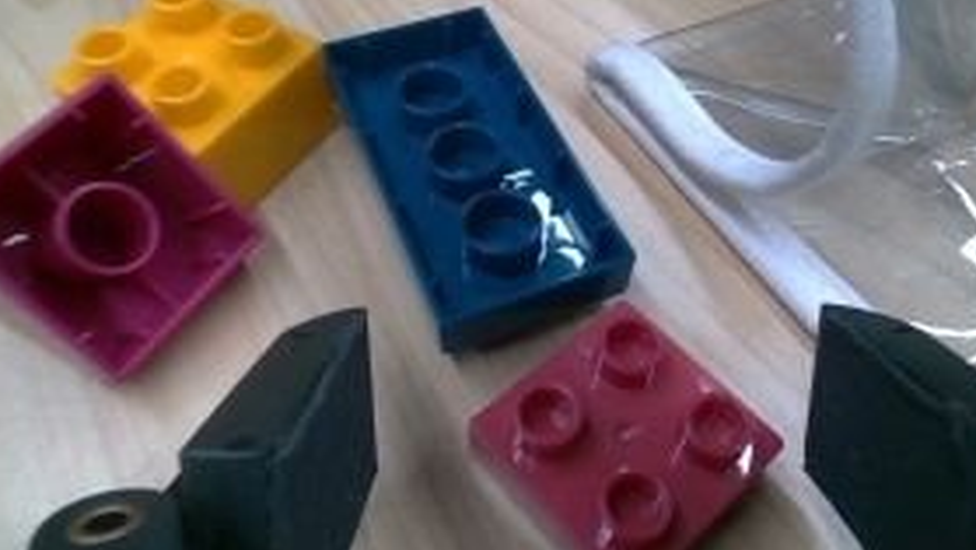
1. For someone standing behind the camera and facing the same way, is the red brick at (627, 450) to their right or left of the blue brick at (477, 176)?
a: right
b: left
a
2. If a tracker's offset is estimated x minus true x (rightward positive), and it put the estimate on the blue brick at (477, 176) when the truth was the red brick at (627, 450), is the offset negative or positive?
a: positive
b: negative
b
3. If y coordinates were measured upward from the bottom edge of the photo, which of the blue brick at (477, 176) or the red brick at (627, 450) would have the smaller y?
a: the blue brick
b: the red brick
b
